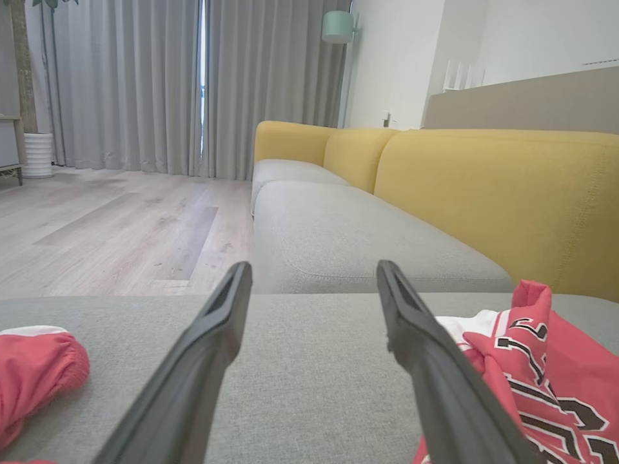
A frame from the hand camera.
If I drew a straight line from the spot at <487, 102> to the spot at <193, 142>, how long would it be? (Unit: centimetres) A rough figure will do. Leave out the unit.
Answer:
290
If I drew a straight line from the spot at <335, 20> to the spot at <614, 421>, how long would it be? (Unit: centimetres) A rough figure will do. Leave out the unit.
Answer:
329
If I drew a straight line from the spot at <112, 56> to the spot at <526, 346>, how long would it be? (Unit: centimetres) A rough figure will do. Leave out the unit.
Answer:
393
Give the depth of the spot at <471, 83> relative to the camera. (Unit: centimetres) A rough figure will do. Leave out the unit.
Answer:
180
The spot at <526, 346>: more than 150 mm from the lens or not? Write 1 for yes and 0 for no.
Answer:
1
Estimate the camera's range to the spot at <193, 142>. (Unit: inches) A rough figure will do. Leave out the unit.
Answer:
134
